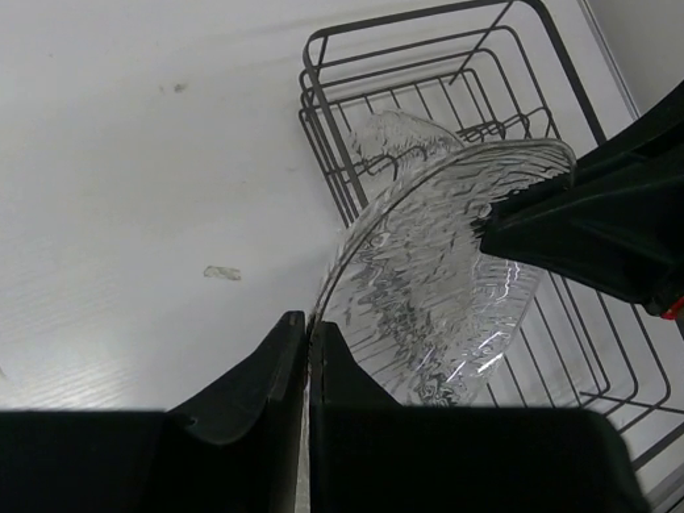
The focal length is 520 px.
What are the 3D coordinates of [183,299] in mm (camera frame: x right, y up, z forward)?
(-128, -35, 413)

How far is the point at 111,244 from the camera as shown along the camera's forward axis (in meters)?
0.401

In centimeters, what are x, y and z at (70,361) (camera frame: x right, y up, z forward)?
(-20.1, -7.7, 37.4)

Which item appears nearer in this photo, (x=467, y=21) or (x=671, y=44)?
(x=467, y=21)

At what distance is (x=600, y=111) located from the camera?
0.637 metres

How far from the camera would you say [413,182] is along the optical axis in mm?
166

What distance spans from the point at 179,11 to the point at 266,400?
47.0 centimetres

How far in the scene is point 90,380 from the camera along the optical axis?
376mm

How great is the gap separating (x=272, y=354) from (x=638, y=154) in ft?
0.584

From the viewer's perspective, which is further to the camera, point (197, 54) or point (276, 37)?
point (276, 37)

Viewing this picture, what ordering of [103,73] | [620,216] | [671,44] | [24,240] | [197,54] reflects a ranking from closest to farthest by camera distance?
1. [620,216]
2. [24,240]
3. [103,73]
4. [197,54]
5. [671,44]

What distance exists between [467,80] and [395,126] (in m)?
0.116

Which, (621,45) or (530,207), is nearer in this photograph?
(530,207)

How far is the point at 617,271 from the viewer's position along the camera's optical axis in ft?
0.755

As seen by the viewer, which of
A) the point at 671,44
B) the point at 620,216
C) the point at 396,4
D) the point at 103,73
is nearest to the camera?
the point at 620,216

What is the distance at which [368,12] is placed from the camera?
21.20 inches

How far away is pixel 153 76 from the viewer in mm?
442

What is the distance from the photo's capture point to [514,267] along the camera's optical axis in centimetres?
24.0

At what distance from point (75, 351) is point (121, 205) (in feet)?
0.389

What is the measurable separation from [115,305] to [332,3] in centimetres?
36.1

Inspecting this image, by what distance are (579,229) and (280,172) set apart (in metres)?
0.300

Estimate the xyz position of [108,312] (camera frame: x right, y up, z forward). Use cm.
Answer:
(-17.9, -4.3, 39.0)

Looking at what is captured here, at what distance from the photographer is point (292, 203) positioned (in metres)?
0.465
